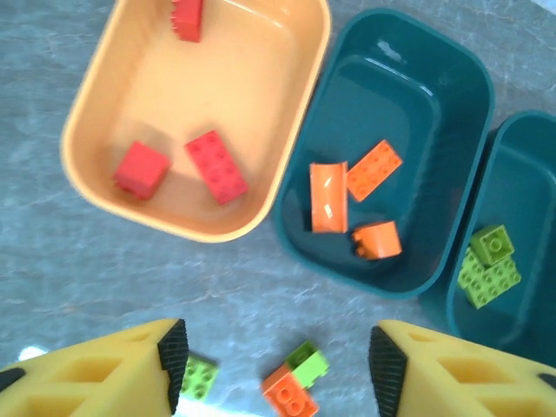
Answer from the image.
State whether the fingertips appear to the right or left of the green brick at column 307, row 364 in the image.
Answer:
Left.
Horizontal centring check: should the small orange studded plastic brick at column 380, row 161 move left or right, with the camera held still?
Answer:
Left.
The dark teal rounded plastic tub at column 398, row 82 stays put; if you carried the green brick at column 307, row 364 there, would you move it right or left across the image?
Answer:
Right.
